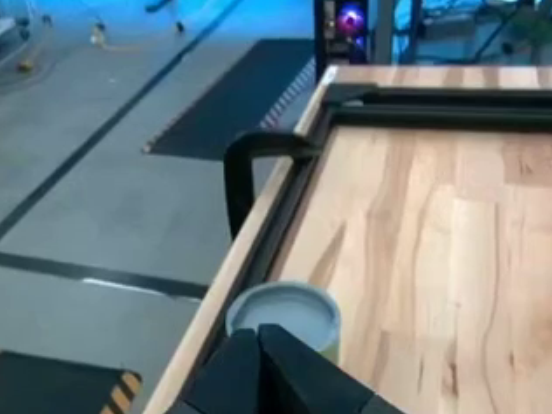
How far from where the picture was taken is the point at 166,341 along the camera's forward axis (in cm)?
154.5

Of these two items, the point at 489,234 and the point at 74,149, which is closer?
the point at 489,234

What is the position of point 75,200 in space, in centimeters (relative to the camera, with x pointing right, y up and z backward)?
(-80.0, 3.0, -218.4)

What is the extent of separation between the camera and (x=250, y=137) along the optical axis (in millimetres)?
602

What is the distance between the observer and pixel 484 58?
105.61 inches

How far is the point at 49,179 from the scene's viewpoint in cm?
233.0

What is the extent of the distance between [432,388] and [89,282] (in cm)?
156.3

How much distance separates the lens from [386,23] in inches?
76.80

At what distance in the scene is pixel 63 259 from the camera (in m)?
1.869

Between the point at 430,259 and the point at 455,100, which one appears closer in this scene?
the point at 430,259

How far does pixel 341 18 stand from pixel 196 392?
267.4cm

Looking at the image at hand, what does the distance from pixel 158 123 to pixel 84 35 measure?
1.641m

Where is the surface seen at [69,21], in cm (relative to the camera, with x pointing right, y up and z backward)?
(-157.7, 140.6, -423.1)

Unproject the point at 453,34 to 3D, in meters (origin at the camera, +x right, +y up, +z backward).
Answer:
(0.808, 0.798, -2.828)

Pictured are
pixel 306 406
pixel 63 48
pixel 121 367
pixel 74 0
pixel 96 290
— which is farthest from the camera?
pixel 74 0

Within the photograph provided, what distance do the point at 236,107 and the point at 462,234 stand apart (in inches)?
93.74

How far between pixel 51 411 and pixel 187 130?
1.559m

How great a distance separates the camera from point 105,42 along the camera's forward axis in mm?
3791

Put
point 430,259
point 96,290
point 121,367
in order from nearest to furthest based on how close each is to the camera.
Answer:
point 430,259, point 121,367, point 96,290

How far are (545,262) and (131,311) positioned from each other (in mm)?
1364

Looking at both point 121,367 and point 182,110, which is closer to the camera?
point 121,367

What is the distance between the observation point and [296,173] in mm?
593

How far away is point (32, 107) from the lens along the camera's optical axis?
9.812 ft
